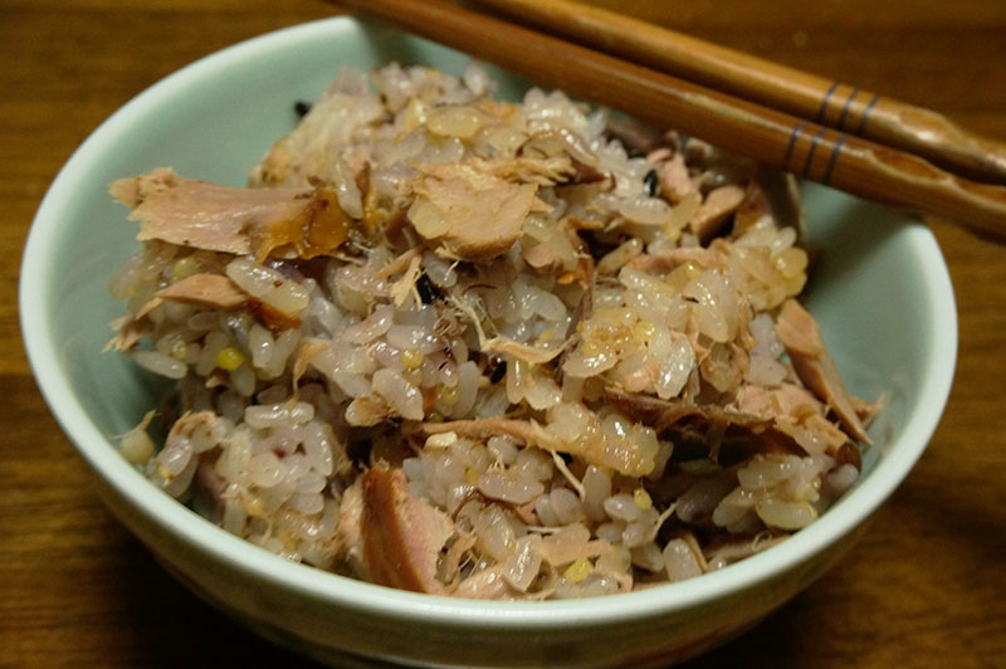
Q: From where the camera is, is the bowl rim the more distant one compared to the fish chunk near column 235, row 216?
A: No B: Yes
A: A
Q: Is the food in bowl more than 26 cm from where the picture was taken?
A: No B: Yes
A: A
Q: Need depth of the spot at pixel column 689, row 452 from the camera.
A: 10.0 cm B: 19.2 cm C: 70.3 cm D: 36.7 cm
A: B
Q: How far back from the lens is the spot at pixel column 9, row 551?
A: 48.3 cm B: 20.9 cm C: 13.7 cm D: 31.7 cm
A: B
Q: What's the depth to the spot at pixel column 433, row 276?
A: 9.6 cm B: 18.9 cm
A: B
Q: what is distance of the spot at pixel column 34, row 279 to the camera
A: 18.4 cm B: 11.3 cm
A: A
